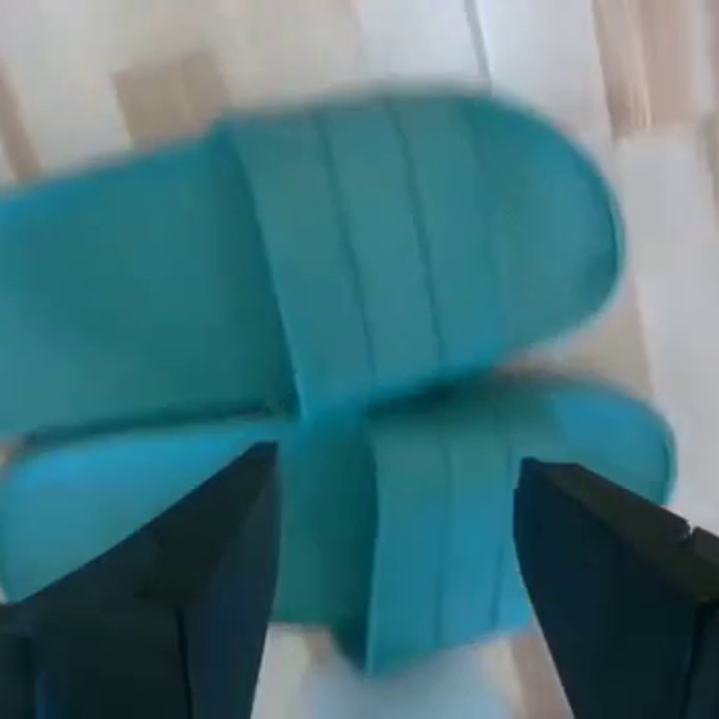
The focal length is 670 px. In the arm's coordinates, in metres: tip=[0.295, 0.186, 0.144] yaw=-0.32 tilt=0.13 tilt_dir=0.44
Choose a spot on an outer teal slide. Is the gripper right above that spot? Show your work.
Outer teal slide: pixel (292, 268)
Where the gripper would land: (335, 329)
Gap right in the image ≈ -0.013 m
Gap up in the image ≈ 0.019 m
Image right, in the arm's axes = (cos(yaw), sin(yaw)) = (cos(-0.32), sin(-0.32)) = (0.949, -0.315)
Image up, in the arm's axes = (-sin(yaw), cos(yaw)) = (0.315, 0.949)
Move = gap right × image right + gap up × image up = -0.013 × (0.949, -0.315) + 0.019 × (0.315, 0.949) = (-0.006, 0.022) m
New position = tip + move = (0.295, 0.186) + (-0.006, 0.022) = (0.289, 0.208) m
Distance to move = √((-0.006)² + 0.022²) = 0.023 m
Lined up (within 0.02 m)? 0.023 ≥ 0.02, so no
